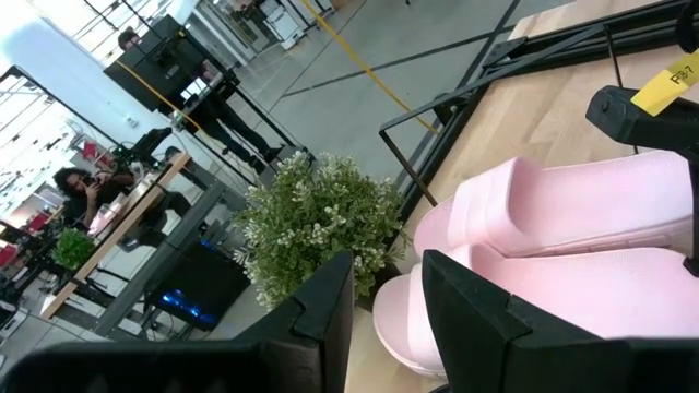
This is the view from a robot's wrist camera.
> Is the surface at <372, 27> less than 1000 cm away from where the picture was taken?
Yes.
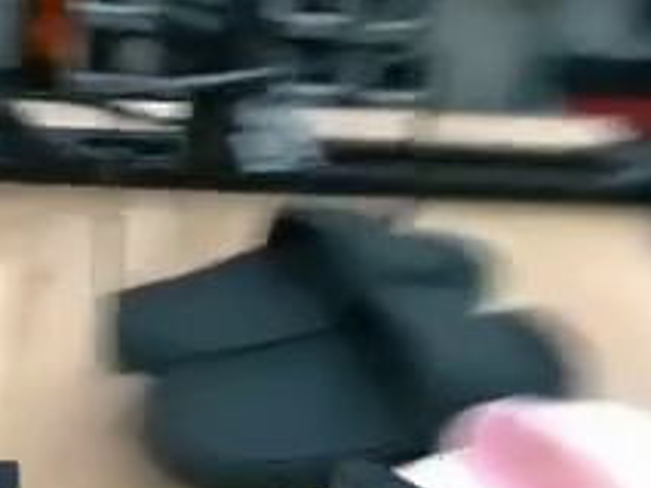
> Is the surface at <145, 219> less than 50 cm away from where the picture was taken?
No.
